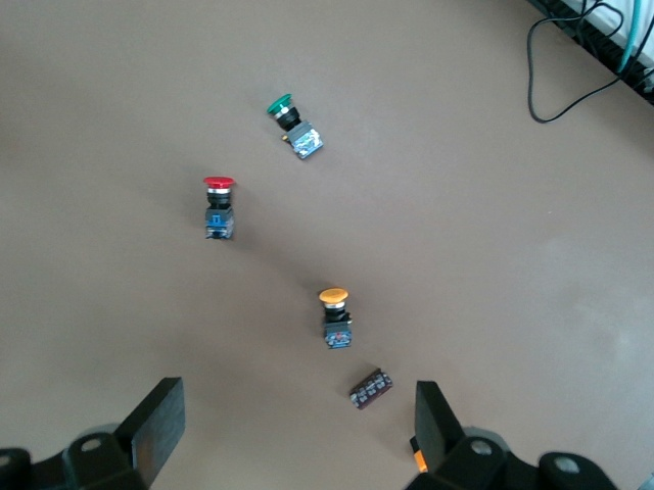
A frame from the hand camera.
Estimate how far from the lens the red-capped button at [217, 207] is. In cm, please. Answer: about 50.9 centimeters
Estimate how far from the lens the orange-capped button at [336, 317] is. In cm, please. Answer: about 55.4 centimeters
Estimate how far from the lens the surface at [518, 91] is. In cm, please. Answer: about 53.2 centimeters
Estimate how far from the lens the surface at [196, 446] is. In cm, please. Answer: about 60.6 centimeters
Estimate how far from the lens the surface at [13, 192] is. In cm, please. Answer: about 51.7 centimeters
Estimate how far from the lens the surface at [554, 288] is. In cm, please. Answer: about 59.1 centimeters
